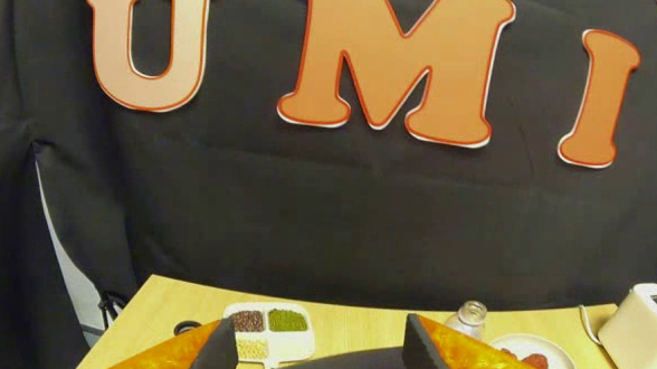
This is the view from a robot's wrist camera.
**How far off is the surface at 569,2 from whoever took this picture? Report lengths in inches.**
17.6

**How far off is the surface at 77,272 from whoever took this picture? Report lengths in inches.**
33.4

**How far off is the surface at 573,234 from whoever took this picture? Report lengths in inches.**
23.9

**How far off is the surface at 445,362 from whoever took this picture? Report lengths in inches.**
4.1

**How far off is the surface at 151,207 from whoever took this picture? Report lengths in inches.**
28.6

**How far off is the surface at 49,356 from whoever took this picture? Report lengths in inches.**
28.2

